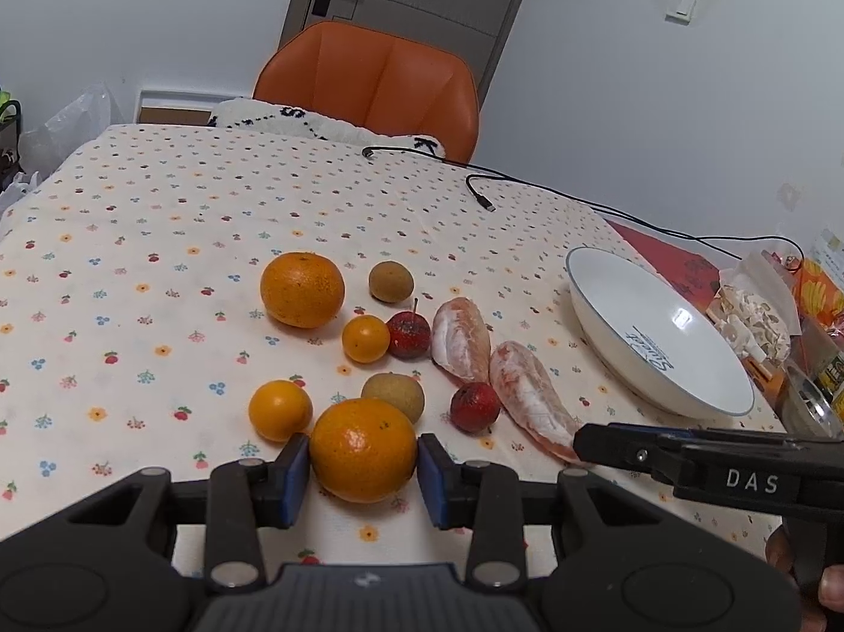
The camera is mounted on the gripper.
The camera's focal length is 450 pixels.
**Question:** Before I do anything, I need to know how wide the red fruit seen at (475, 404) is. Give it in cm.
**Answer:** roughly 2.5 centimetres

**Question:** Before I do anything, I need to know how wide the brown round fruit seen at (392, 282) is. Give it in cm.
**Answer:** roughly 2.7 centimetres

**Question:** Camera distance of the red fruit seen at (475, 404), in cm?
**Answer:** roughly 20.1 centimetres

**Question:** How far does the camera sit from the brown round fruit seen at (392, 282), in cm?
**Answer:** roughly 26.7 centimetres

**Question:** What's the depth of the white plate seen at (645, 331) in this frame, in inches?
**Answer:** roughly 14.0 inches

